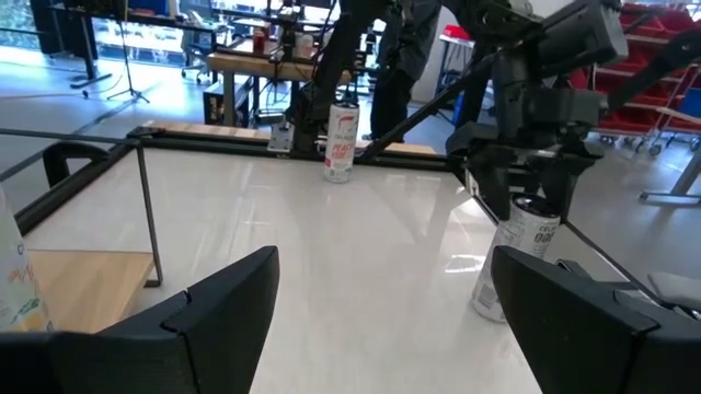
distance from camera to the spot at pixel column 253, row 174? Close to 0.730 metres.
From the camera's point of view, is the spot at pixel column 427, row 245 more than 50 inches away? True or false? False
